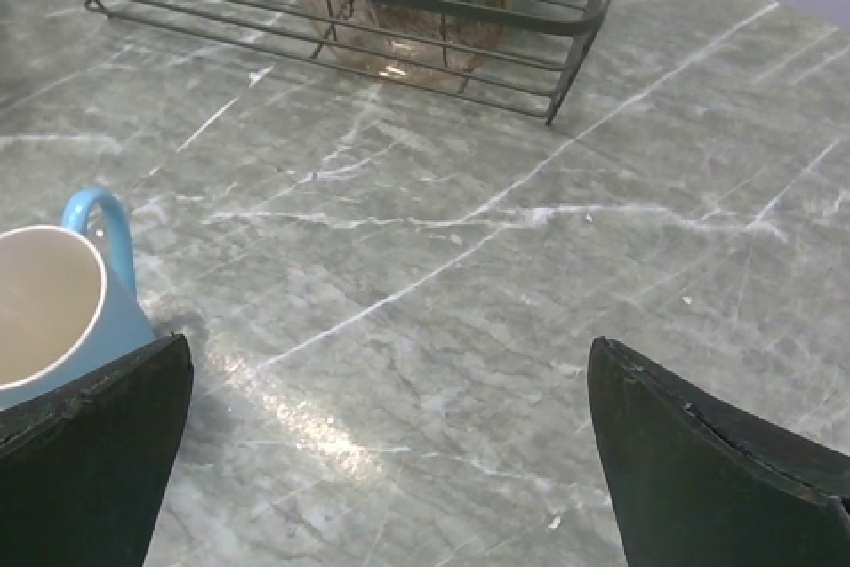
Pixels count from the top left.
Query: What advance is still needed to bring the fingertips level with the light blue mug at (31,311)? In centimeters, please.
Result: Roughly 12.7 centimetres.
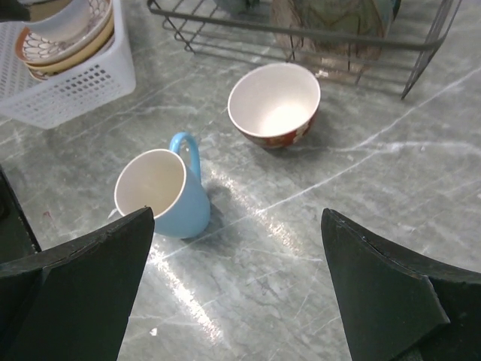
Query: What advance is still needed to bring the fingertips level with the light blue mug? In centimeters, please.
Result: Roughly 13.7 centimetres.
